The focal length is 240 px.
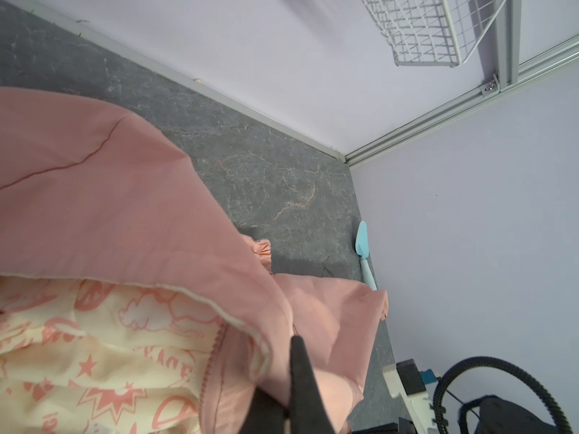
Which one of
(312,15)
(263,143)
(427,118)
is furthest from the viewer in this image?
(427,118)

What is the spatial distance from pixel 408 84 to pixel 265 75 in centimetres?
32.0

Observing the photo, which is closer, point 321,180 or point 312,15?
point 312,15

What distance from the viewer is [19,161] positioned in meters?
0.16

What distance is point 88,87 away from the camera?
0.26 m

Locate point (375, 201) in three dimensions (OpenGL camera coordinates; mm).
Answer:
(261, 46, -759)

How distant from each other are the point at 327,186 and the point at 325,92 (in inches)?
7.95

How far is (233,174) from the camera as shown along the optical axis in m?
0.39

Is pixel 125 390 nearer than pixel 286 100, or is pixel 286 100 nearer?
pixel 125 390

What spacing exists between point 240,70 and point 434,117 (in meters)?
0.52

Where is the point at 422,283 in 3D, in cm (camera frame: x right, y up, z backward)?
(35.4, -16.5, -66.7)

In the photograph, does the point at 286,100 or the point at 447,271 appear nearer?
the point at 286,100

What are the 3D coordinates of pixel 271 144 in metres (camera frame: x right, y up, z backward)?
(-0.036, 0.137, -0.486)

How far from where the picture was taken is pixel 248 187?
15.98 inches

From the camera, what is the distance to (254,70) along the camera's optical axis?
412mm

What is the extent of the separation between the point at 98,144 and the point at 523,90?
0.79 metres

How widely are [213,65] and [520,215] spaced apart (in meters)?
0.69

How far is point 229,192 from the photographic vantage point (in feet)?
1.22

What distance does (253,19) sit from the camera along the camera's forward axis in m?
0.33

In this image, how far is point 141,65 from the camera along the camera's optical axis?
0.32 metres

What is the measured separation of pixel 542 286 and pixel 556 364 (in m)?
0.14

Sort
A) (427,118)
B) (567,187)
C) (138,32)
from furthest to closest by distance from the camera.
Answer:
(427,118) > (567,187) > (138,32)

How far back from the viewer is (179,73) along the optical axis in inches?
14.80
